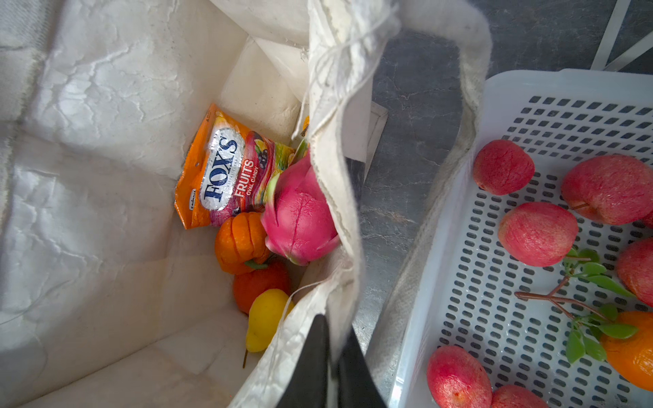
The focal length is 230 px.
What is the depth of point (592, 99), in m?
0.189
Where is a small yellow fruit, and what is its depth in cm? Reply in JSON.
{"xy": [266, 310], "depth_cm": 25.4}
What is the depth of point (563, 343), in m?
0.245
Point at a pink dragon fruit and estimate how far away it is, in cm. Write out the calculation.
Location: (296, 220)
Endpoints: (278, 175), (310, 261)
Span in the image = √((310 − 278)² + (261 − 175)²) = 92 px
Physical span ≈ 8.7 cm
Depth = focal length × physical span ÷ span in the image = 230 × 8.7 ÷ 92 = 21.7 cm
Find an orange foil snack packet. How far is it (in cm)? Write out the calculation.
Location: (234, 159)
Endpoints: (197, 226), (252, 130)
Span in the image = √((252 − 197)² + (226 − 130)²) = 111 px
Physical span ≈ 11.8 cm
Depth = focal length × physical span ÷ span in the image = 230 × 11.8 ÷ 111 = 24.5 cm
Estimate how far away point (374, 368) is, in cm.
22.1
